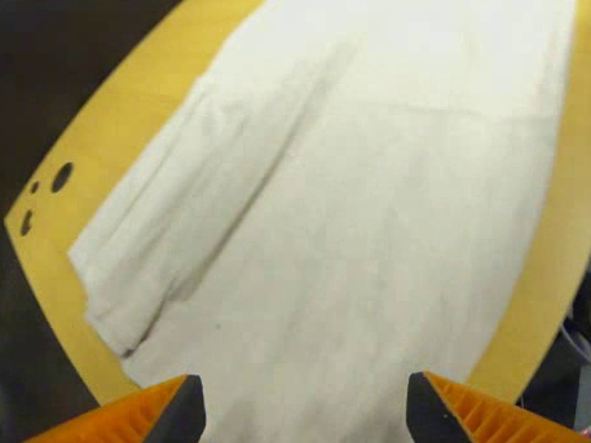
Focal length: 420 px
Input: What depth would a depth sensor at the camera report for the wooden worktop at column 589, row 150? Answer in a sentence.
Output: That's 20.0 centimeters.
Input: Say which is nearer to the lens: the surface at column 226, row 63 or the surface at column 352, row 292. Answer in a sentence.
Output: I'd say the surface at column 352, row 292.
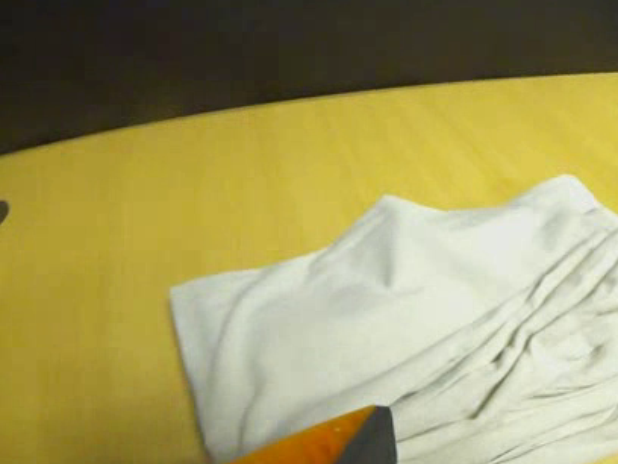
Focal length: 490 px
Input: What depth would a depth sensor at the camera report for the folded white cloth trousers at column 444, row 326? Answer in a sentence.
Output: That's 30.3 centimeters.
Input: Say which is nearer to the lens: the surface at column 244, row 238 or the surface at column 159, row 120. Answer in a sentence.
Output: I'd say the surface at column 244, row 238.
